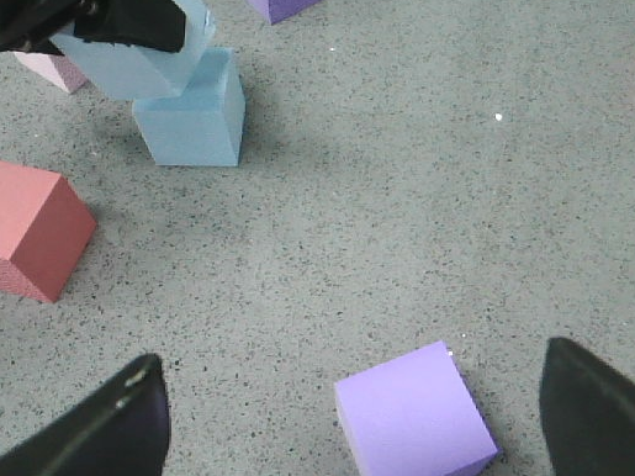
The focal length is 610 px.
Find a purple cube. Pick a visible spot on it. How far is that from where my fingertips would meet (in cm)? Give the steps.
Where the fingertips would meet: pixel (364, 392), depth ≈ 11.7 cm
Purple cube: pixel (419, 438), depth ≈ 29.0 cm
Ahead = object depth - fingertip depth = 29.0 - 11.7 = 17.3 cm
Right of the fingertips ≈ 3.1 cm
Down from the fingertips ≈ 6.9 cm
Total distance = √(ahead² + right² + down²) = √(17.3² + 3.1² + 6.9²) = 18.9 cm
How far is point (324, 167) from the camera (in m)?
0.449
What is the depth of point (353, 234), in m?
0.419
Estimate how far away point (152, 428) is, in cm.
10.3
